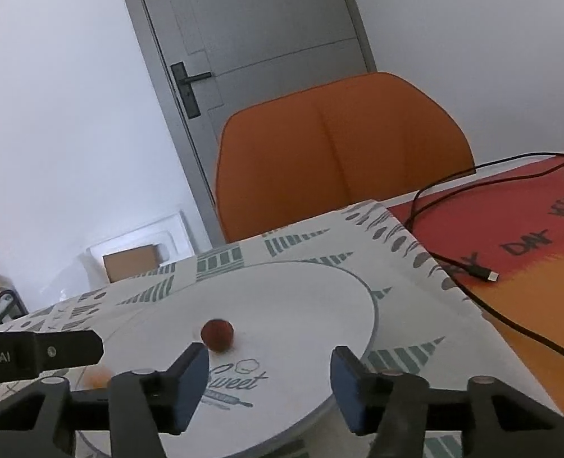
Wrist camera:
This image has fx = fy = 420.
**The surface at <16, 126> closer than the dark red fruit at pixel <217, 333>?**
no

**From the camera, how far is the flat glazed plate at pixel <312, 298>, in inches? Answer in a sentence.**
Relative to the camera, the flat glazed plate at pixel <312, 298> sits at a depth of 12.0 inches.

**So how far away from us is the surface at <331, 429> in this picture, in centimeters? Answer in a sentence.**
Measured from the camera, the surface at <331, 429> is 21.2 centimeters away.

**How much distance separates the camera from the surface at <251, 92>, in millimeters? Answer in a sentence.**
The depth of the surface at <251, 92> is 1650 millimeters.

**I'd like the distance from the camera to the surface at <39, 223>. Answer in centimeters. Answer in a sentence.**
The surface at <39, 223> lies at roughly 169.2 centimeters from the camera.

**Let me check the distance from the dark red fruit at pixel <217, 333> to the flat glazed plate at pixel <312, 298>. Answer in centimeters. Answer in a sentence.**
Measured in 3D, the distance from the dark red fruit at pixel <217, 333> to the flat glazed plate at pixel <312, 298> is 7.4 centimeters.

